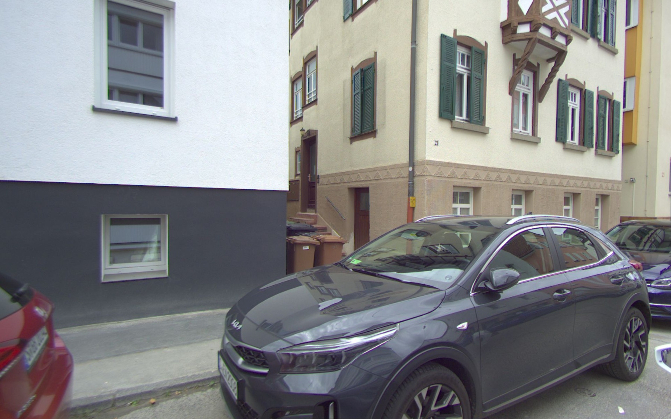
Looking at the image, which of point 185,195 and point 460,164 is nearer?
point 185,195

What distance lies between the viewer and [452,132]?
290 inches

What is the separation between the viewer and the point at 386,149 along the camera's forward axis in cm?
793

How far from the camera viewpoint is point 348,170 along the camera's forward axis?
9292 millimetres

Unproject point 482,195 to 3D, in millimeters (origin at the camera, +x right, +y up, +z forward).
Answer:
(3340, 375, 7959)

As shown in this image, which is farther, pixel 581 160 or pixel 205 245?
pixel 581 160

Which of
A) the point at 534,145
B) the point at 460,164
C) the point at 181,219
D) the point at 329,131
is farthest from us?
the point at 329,131

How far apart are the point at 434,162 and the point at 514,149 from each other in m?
2.90

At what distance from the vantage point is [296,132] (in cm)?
1223

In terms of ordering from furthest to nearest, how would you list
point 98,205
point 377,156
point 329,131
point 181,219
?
point 329,131 → point 377,156 → point 181,219 → point 98,205

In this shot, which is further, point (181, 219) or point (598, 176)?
point (598, 176)

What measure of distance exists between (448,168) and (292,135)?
6.81 metres

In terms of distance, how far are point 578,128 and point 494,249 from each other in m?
10.3

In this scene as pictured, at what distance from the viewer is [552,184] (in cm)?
957

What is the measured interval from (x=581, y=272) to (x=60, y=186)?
208 inches

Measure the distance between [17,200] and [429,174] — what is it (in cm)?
630

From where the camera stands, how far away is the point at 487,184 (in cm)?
805

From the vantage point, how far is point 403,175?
295 inches

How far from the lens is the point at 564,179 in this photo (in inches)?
388

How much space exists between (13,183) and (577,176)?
12444 mm

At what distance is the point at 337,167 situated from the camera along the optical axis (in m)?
9.88

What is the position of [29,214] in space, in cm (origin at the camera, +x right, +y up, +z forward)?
(-332, -3, 370)

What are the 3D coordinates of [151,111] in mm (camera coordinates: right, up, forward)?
(-2417, 1256, 4453)
